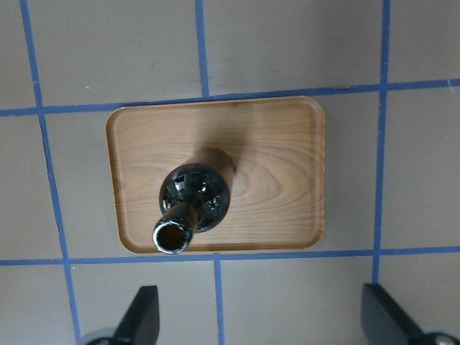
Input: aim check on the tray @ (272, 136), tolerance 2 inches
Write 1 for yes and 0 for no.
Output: 0
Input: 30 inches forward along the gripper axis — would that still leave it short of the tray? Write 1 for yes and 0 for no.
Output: 0
